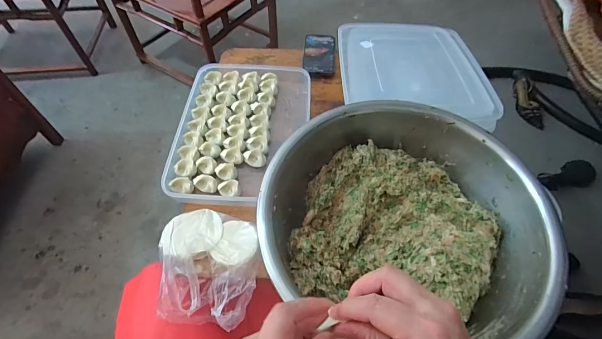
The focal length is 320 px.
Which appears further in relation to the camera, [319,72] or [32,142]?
[32,142]

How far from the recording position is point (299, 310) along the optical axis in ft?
0.741

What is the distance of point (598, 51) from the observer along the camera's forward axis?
2.641 feet

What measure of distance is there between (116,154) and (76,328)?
0.639 m

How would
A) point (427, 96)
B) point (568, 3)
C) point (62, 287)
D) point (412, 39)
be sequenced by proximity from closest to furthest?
point (427, 96), point (412, 39), point (568, 3), point (62, 287)

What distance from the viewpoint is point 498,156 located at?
49.7 cm

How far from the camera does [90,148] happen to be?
1329 millimetres

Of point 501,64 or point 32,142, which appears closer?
point 32,142

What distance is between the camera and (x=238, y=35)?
1833 mm

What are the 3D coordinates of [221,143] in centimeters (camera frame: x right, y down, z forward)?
(-15.7, -5.1, 63.6)

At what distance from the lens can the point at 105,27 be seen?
1772 mm

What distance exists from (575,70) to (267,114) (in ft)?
2.418

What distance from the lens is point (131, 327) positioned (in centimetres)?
49.8

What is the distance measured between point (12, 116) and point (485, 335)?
1480mm

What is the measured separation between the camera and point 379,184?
0.516m

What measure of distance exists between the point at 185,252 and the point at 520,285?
47.5cm

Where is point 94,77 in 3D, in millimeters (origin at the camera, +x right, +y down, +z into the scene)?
(-1032, -461, 1622)

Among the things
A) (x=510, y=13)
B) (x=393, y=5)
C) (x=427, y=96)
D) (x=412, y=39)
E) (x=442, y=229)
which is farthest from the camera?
(x=393, y=5)

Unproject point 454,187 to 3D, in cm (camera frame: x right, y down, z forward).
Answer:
(25.2, 2.9, 53.3)

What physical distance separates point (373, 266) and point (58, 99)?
5.454 feet

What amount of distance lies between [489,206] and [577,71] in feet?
1.686

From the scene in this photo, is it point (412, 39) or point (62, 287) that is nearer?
point (412, 39)

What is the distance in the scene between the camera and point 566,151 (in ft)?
4.799
